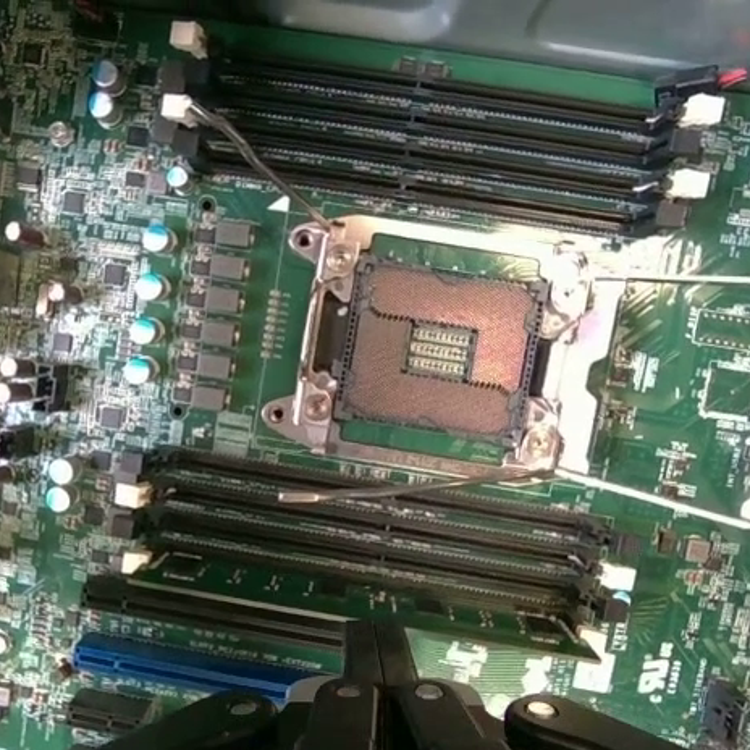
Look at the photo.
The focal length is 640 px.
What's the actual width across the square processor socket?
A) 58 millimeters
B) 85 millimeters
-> A
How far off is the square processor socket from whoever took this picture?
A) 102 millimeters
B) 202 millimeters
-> B
